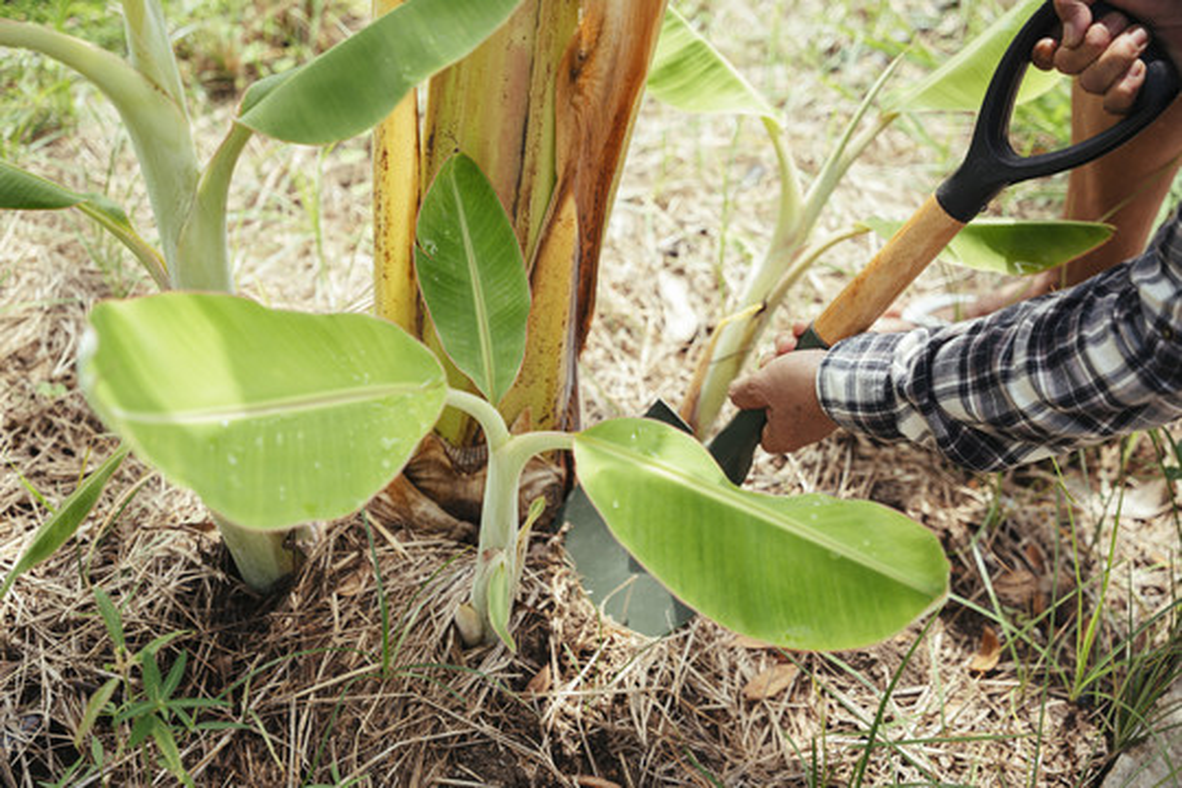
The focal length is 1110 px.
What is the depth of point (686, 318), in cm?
138.3
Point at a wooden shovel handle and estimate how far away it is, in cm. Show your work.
Position in the image: (887, 274)
Edge pixels: (821, 340), (946, 213)
Apparent size = √((946 − 821)² + (340 − 213)²) = 178 px
Actual size ≈ 15.1 cm
Distance = focal length × actual size / apparent size = 1110 × 15.1 / 178 = 94.2 cm
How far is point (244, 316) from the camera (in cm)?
69.8
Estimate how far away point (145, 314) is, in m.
0.652
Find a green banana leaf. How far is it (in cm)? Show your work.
Position in the image: (758, 541)
Edge pixels: (578, 467), (924, 611)
Apparent size = √((924 − 578)² + (611 − 467)²) = 375 px
Actual size ≈ 25.1 cm
Distance = focal length × actual size / apparent size = 1110 × 25.1 / 375 = 74.3 cm
